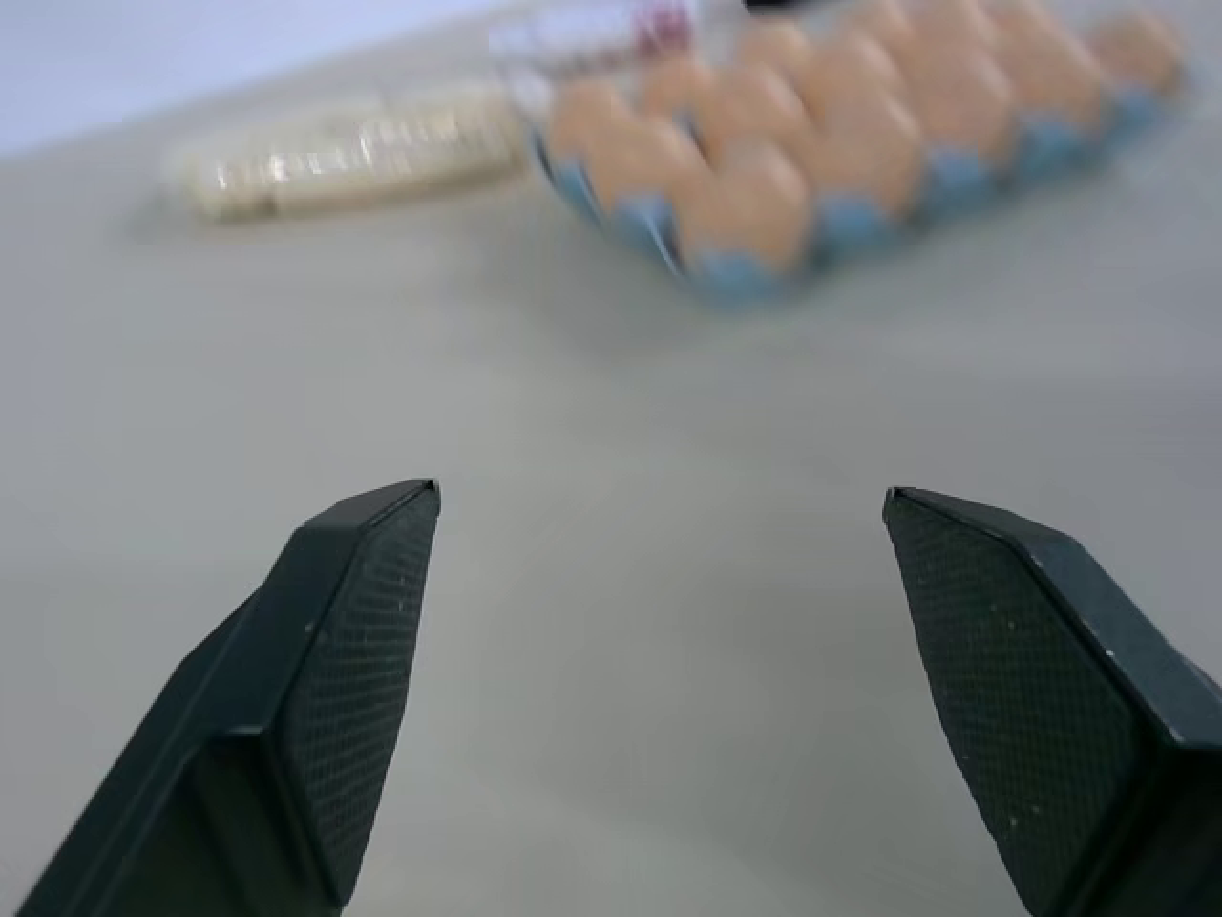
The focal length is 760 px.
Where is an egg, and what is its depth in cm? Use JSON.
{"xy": [646, 157], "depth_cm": 24.6}
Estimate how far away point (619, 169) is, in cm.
25.0
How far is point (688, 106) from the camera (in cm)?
25.9
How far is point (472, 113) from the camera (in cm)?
36.1
